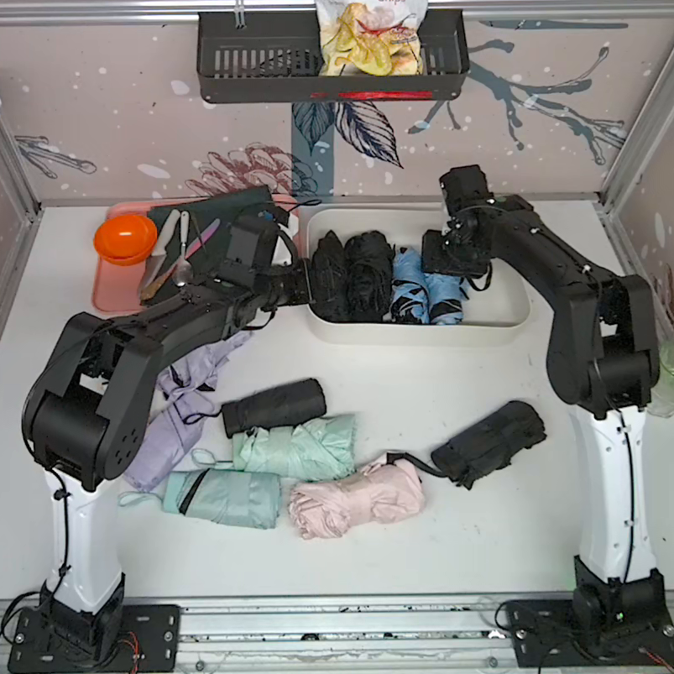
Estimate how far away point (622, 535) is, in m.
0.641
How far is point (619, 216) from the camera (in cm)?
126.3
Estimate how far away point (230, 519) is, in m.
0.820
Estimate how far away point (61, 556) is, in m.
0.598
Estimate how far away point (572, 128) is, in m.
1.184
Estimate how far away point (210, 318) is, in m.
0.683
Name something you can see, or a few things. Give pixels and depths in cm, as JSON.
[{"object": "black folded umbrella", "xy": [328, 273], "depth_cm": 87.5}, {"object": "black loose umbrella", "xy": [373, 275], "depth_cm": 100.1}, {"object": "black sleeved umbrella", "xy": [486, 447], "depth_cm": 86.1}, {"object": "mint green folded umbrella", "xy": [324, 446], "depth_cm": 85.2}, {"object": "mint green strapped umbrella", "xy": [228, 496], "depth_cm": 82.8}, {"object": "pink folded umbrella", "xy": [389, 488], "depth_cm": 81.2}]
